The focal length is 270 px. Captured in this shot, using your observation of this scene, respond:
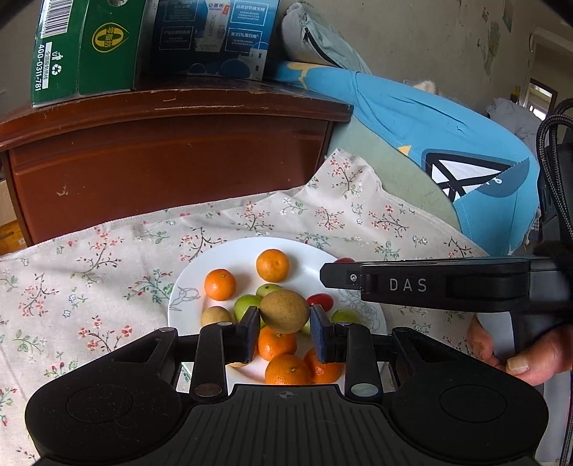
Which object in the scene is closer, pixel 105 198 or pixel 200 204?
pixel 105 198

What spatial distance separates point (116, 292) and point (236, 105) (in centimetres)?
23.1

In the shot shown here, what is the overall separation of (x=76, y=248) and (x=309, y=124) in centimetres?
34.8

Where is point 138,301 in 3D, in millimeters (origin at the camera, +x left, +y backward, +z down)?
(137, -216, 49)

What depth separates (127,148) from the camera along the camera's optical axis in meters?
0.233

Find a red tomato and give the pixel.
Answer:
(321, 300)

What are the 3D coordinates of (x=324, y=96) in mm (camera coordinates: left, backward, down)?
(-59, -369, -236)

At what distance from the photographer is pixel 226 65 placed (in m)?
0.409

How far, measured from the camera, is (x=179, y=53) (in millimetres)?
375

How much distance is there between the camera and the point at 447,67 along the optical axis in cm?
93.3

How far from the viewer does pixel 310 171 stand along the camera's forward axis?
16.42 inches

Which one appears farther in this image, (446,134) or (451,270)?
(446,134)

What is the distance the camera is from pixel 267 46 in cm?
39.8

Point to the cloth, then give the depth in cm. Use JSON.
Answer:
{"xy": [89, 265], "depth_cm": 23.2}

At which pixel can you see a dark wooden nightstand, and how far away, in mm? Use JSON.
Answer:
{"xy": [171, 158], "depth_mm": 274}

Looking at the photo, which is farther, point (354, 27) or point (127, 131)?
point (354, 27)

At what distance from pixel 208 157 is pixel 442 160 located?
28.5 cm

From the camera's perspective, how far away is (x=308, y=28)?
13.70 inches

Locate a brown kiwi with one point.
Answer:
[216,317]

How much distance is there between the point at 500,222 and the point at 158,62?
1.982 ft

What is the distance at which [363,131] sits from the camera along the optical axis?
1.182ft

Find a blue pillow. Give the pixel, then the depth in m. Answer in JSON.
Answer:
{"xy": [447, 143], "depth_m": 0.261}

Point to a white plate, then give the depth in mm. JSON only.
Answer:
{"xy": [236, 256], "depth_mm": 281}
